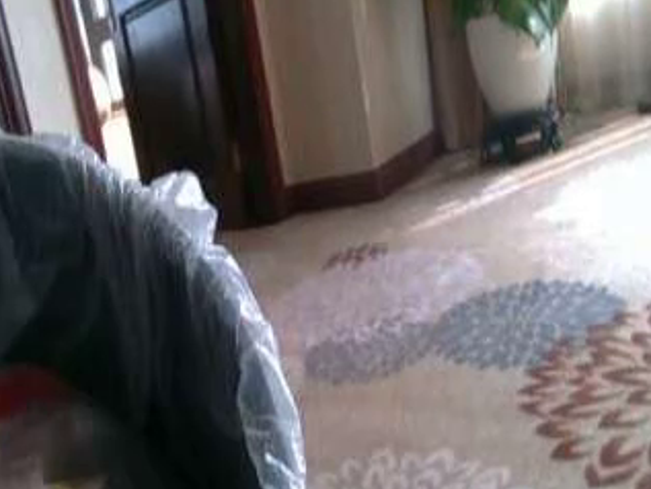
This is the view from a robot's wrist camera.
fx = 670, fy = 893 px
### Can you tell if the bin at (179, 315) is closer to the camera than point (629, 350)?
Yes.

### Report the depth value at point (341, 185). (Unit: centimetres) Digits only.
268.7

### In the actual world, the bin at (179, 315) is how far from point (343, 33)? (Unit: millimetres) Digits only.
2442

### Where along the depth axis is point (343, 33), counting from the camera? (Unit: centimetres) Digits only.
257.6

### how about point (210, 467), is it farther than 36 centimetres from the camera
No.

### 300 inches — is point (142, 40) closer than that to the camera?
Yes.

